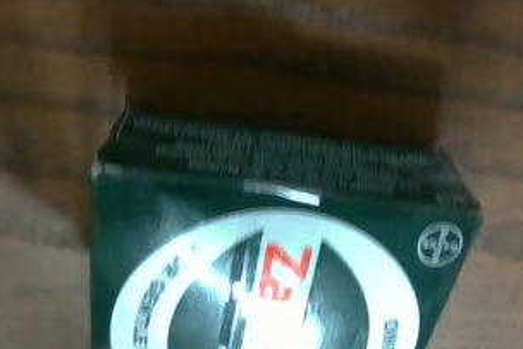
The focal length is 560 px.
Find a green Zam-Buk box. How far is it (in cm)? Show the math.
Location: (281, 241)
Edge pixels: (91, 272), (448, 297)
Span in pixels = √((448 − 91)² + (297 − 272)²) = 358 px
Physical span ≈ 6.1 cm
Depth = focal length × physical span ÷ span in pixels = 560 × 6.1 ÷ 358 = 9.5 cm
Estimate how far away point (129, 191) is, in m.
0.09
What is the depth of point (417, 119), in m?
0.11
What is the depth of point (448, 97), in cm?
10.7
